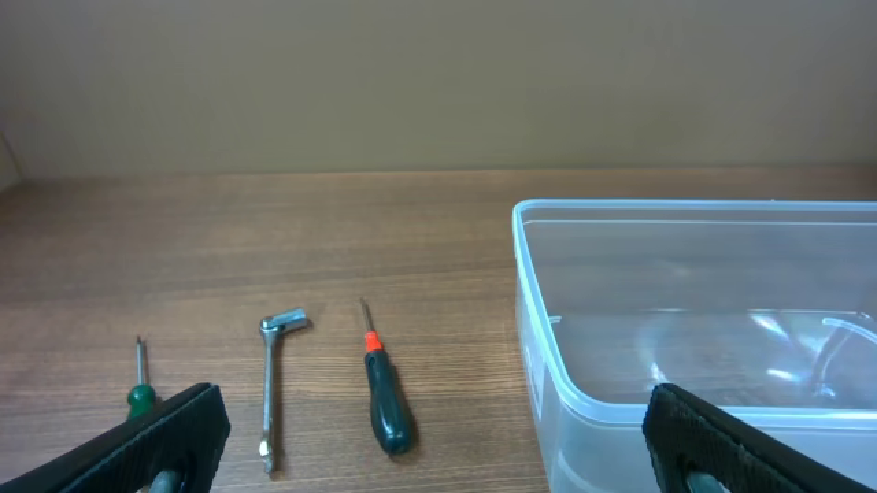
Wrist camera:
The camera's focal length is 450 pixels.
Operator: Suppose the green-handled screwdriver at 141,396 gets carried past the wrench at 284,322 to its far side. Would it go left or right across the image?
Robot: Right.
Operator: Passing an item from the spot of the wrench at 284,322 to the spot of the green-handled screwdriver at 141,396, which image direction does it move: right or left?
Robot: Left.
